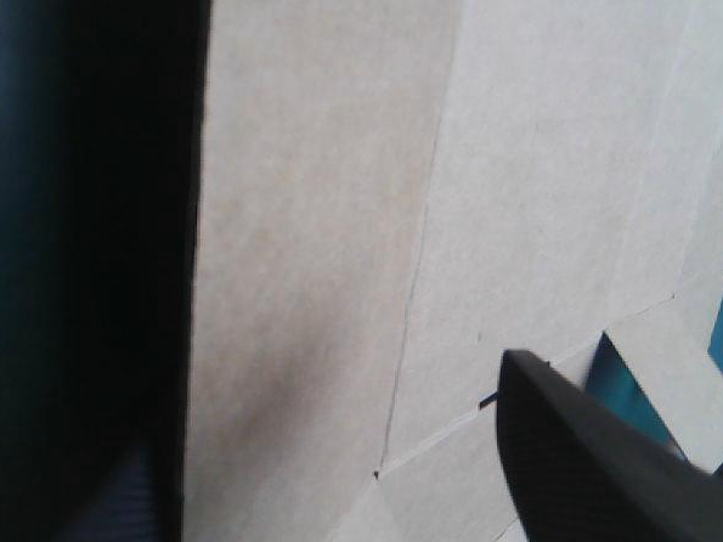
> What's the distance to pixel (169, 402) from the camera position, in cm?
around 9.7cm
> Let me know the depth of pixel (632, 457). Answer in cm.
around 8.2cm
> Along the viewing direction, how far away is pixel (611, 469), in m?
around 0.079m
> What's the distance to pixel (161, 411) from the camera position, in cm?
around 9.5cm
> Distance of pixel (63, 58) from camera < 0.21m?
yes
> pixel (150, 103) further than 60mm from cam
yes
